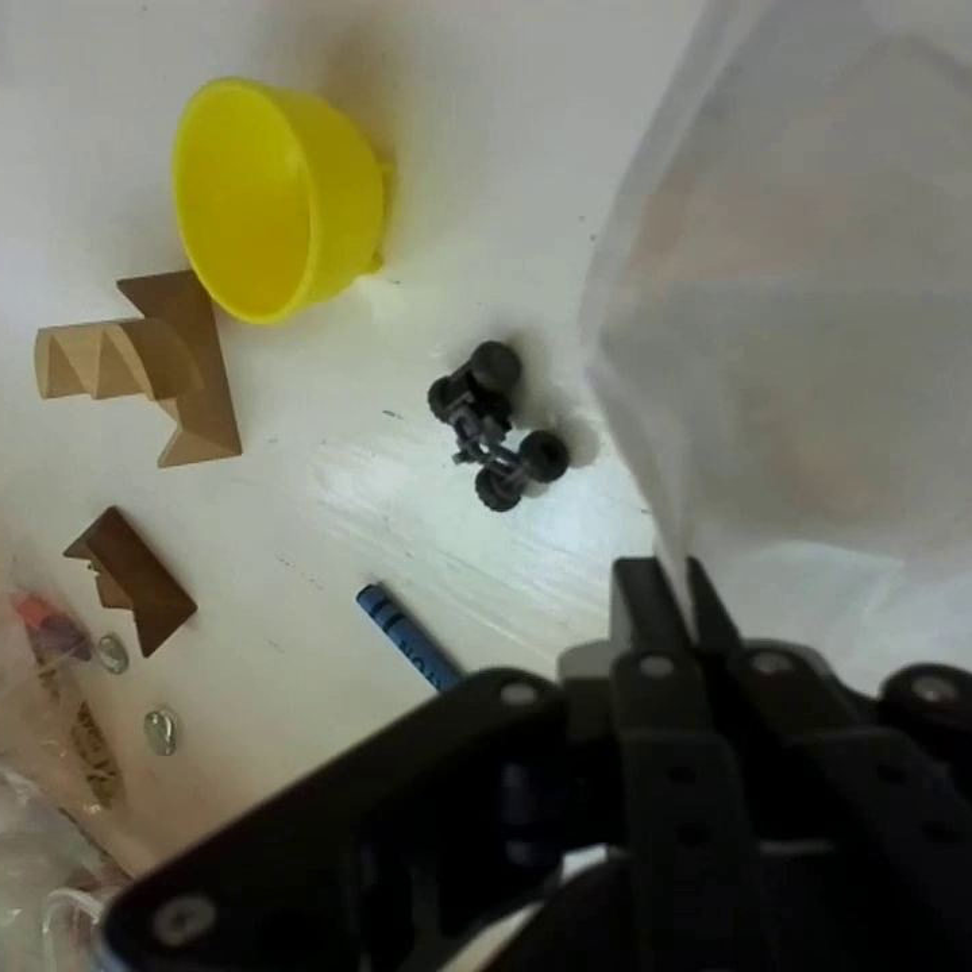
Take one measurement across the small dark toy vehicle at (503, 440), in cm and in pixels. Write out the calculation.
Physical size ≈ 3.5 cm
Endpoints: (463, 365), (527, 484)
Apparent size = √((527 - 463)² + (484 - 365)²) = 135 px
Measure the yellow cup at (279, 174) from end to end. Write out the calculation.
Physical size ≈ 5.6 cm
Endpoints: (279, 89), (279, 321)
Apparent size = 321 - 89 = 232 px
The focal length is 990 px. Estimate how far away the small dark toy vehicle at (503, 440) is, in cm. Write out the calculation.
Distance from the camera = focal length · physical size / apparent size = 990 · 3.5 / 135 = 25.7 cm
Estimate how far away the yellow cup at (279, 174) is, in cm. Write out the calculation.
Distance from the camera = focal length · physical size / apparent size = 990 · 5.6 / 232 = 23.9 cm
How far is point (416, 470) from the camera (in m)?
0.29
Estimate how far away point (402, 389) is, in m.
0.29
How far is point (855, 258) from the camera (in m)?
0.19
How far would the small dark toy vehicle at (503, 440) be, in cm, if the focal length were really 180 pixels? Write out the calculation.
Distance from the camera = focal length · physical size / apparent size = 180 · 3.5 / 135 = 4.7 cm
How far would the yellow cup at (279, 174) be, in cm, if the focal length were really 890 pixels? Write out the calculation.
Distance from the camera = focal length · physical size / apparent size = 890 · 5.6 / 232 = 21.5 cm
